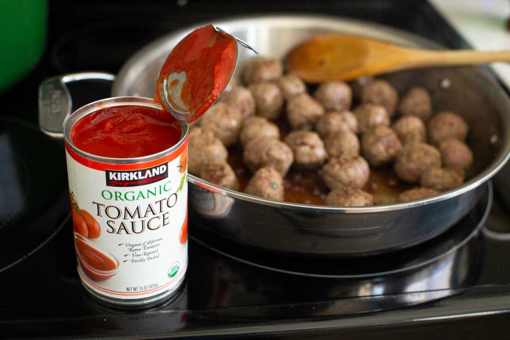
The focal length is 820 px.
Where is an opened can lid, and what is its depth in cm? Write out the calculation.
Pixel: (196, 73)
Edges: (170, 112), (223, 32)
Size in pixels = √((223 − 170)² + (112 − 32)²) = 96 px
Real size ≈ 5.9 cm
Distance from the camera = focal length × real size ÷ size in pixels = 820 × 5.9 ÷ 96 = 50.4 cm
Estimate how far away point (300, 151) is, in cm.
69.0
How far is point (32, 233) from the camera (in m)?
0.608
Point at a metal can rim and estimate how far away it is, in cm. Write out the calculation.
Pixel: (117, 103)
Edges: (63, 123), (187, 135)
Size in pixels = √((187 − 63)² + (135 − 123)²) = 125 px
Real size ≈ 7.6 cm
Distance from the camera = focal length × real size ÷ size in pixels = 820 × 7.6 ÷ 125 = 49.9 cm
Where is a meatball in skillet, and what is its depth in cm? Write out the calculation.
Pixel: (268, 154)
Edges: (244, 151), (293, 158)
Size in pixels = √((293 − 244)² + (158 − 151)²) = 49 px
Real size ≈ 4.1 cm
Distance from the camera = focal length × real size ÷ size in pixels = 820 × 4.1 ÷ 49 = 68.6 cm
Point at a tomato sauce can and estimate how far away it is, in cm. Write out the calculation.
Pixel: (129, 216)
Edges: (114, 98), (140, 304)
Size in pixels = √((140 − 114)² + (304 − 98)²) = 208 px
Real size ≈ 12.7 cm
Distance from the camera = focal length × real size ÷ size in pixels = 820 × 12.7 ÷ 208 = 50.1 cm
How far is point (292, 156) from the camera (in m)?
0.680
